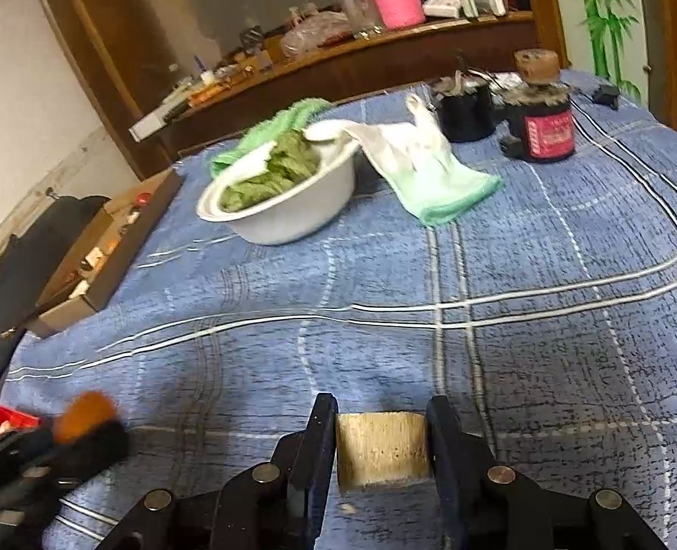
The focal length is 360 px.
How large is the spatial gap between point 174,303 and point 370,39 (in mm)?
581

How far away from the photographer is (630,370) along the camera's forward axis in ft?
0.38

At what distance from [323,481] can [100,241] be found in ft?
2.22

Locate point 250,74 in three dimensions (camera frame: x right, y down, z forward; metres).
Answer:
(-0.234, -0.514, 0.810)

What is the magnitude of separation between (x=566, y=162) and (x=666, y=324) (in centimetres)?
16.5

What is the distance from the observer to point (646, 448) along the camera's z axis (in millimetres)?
86

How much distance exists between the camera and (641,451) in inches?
3.39

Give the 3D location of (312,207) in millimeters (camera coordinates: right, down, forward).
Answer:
(-20, -50, 262)

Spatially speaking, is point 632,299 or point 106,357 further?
point 106,357

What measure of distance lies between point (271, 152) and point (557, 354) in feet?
0.87

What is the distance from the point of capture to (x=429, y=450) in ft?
0.33

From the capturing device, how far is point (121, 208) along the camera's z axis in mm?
614

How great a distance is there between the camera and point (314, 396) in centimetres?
17.4

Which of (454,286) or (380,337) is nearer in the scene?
(380,337)

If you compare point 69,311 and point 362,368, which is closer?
point 362,368

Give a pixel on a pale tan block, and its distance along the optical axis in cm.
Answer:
[382,449], 9.7 cm

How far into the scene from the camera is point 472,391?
0.14m

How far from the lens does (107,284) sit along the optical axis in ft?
1.26
